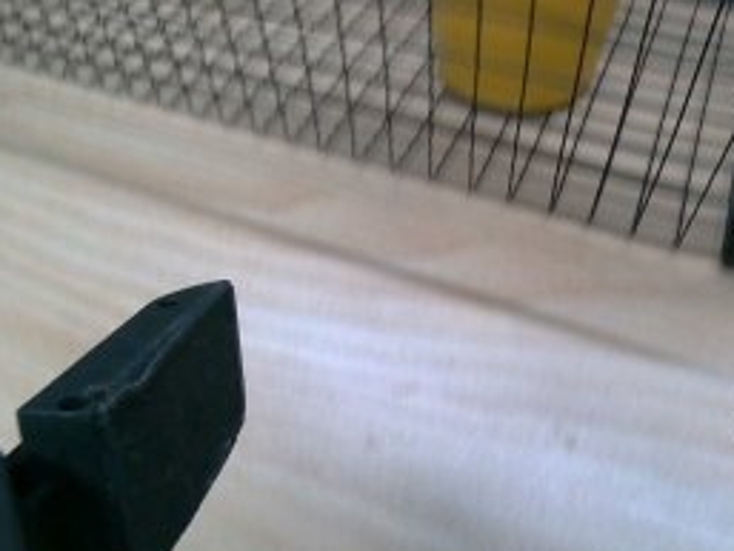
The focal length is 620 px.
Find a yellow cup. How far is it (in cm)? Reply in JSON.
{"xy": [506, 21], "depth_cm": 19.0}
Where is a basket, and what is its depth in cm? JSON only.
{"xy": [729, 69], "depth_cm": 24.1}
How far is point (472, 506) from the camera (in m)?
0.142
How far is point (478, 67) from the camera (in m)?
0.195
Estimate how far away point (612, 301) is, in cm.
17.5
